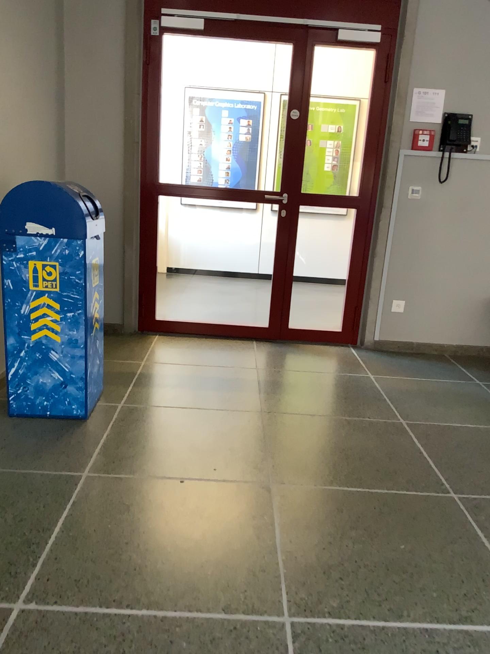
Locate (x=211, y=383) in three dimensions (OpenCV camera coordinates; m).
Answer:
(-0.19, 0.37, 3.15)

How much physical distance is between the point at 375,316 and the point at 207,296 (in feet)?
4.86

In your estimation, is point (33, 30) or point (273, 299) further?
point (273, 299)

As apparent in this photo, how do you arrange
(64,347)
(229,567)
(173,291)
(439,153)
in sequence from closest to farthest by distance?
(229,567) < (64,347) < (439,153) < (173,291)

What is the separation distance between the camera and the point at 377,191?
3.85 metres

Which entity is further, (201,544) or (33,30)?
(33,30)

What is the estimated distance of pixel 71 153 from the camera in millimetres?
3695

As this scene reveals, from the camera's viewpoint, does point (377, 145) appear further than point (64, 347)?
Yes

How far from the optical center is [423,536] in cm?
186

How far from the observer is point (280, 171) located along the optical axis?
3896mm

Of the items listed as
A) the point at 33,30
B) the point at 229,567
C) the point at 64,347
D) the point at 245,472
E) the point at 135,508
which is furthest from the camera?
the point at 33,30

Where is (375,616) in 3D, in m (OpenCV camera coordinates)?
(0.36, 0.82, 1.50)

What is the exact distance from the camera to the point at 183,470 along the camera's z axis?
2.19 meters

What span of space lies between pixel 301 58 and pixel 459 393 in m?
2.40

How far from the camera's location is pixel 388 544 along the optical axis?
1812 mm

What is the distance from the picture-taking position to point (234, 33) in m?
3.60

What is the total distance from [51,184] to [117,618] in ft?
5.75

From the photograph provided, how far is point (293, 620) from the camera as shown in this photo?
4.81ft

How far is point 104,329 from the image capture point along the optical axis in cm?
388

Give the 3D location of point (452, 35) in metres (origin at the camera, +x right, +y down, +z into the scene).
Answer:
(1.36, -1.86, 3.57)

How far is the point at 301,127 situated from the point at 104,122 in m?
1.34

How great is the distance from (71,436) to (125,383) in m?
0.68

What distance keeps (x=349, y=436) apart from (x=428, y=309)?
1.80 m
